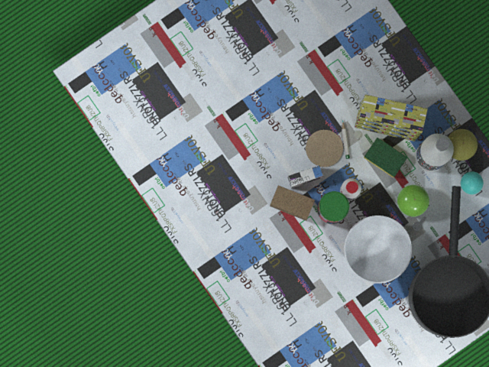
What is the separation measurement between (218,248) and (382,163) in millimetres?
459

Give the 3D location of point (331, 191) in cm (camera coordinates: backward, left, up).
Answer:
(-479.4, -21.3, -2.0)

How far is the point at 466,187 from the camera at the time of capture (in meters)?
4.855

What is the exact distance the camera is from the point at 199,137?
491.1 centimetres

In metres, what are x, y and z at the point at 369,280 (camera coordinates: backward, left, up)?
(-4.818, -0.305, -0.238)

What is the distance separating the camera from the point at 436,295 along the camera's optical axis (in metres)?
4.876

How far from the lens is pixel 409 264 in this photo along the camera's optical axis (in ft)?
16.032

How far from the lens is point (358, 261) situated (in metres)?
4.875

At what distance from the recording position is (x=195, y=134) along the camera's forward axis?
4911 millimetres

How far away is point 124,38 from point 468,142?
0.895 metres

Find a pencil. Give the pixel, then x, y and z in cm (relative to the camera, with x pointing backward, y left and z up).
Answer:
[345, 141], at (-490.2, -25.2, 10.4)

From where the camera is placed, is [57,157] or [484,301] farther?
[57,157]

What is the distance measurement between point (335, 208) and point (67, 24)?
46.04 inches

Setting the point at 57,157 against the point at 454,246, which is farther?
the point at 57,157

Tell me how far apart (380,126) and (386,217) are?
0.750 ft

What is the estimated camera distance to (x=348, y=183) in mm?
4801

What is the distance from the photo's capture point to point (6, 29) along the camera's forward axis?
5555 mm

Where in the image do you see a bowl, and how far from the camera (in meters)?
(377, 249), 4.885 meters
